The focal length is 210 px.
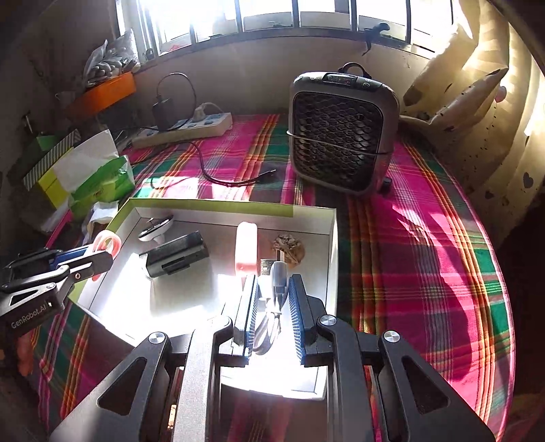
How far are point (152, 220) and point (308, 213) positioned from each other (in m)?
0.192

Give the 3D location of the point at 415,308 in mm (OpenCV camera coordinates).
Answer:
(125, 70, 140)

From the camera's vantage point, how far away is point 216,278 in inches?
7.03

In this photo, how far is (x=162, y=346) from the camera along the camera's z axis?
0.060 metres

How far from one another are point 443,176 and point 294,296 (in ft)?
1.131

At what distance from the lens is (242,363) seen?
0.211 feet

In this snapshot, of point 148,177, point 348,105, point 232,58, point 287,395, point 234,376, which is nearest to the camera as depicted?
point 287,395

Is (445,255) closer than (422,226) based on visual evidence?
Yes

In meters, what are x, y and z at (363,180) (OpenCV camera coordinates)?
(0.096, -0.050, 0.200)

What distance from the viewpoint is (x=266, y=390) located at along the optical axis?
91mm

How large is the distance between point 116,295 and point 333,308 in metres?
0.209

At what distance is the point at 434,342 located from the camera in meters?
0.116

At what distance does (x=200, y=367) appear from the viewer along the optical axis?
5.4 cm

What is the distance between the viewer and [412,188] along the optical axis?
0.786 ft

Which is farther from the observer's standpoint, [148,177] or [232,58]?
[232,58]

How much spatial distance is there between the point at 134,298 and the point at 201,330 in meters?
0.147

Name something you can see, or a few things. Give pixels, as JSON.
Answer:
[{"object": "white USB cable", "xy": [277, 279]}]

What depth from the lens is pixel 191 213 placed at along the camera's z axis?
214 millimetres
